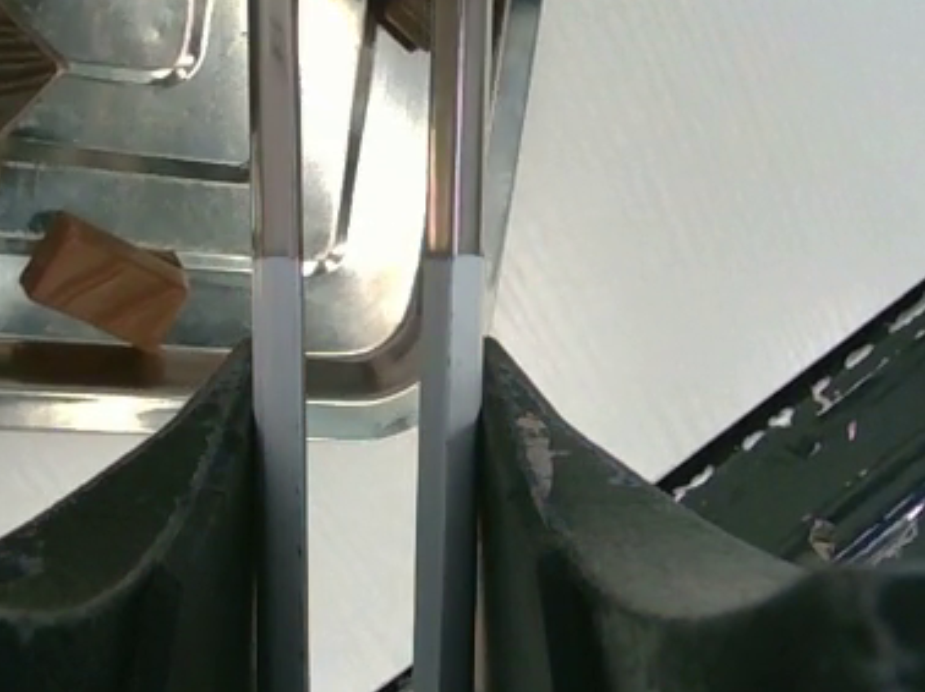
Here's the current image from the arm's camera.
<question>Pushed sideways the short way to the frame's border, which border does the brown cube at pixel (96, 277) hit, right or left?
[A] right
[B] left</question>
<answer>[B]</answer>
<question>Suppose two copies of the brown cube at pixel (96, 277) slid sideways at the same speed in opposite directions. Which way, right or left, is the one that exits the photo first going?
[A] right
[B] left</question>
<answer>[B]</answer>
